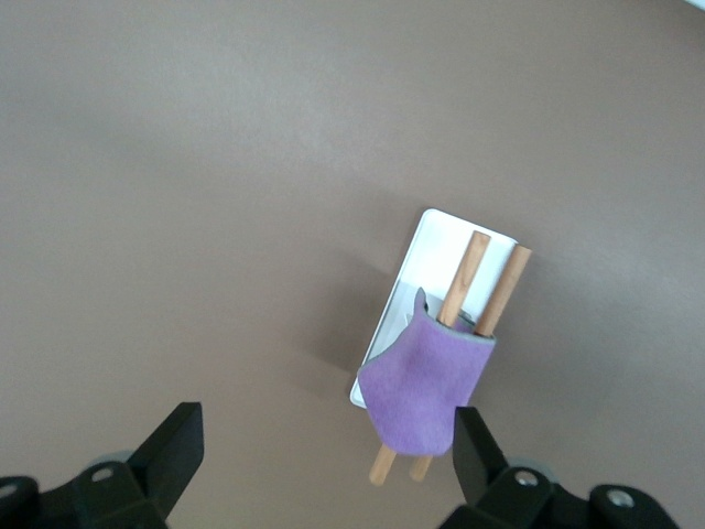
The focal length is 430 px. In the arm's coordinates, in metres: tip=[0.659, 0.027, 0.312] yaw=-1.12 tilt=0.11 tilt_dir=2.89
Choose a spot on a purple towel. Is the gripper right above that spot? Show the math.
Purple towel: at (424, 386)
Where the gripper would land: (366, 276)
Offset right in the picture ≈ 0.052 m
Offset up in the picture ≈ -0.066 m
Picture right, in the arm's axes = (cos(yaw), sin(yaw)) = (cos(-1.12), sin(-1.12)) = (0.436, -0.900)
Picture up, in the arm's axes = (-sin(yaw), cos(yaw)) = (0.900, 0.436)
Move = offset right × picture right + offset up × picture up = 0.052 × (0.436, -0.900) + (-0.066) × (0.900, 0.436) = (-0.037, -0.076) m
Target = tip + move = (0.659, 0.027) + (-0.037, -0.076) = (0.622, -0.049) m
Length of the move = √((-0.037)² + (-0.076)²) = 0.085 m
Lined up (within 0.02 m)? 0.085 ≥ 0.02, so no
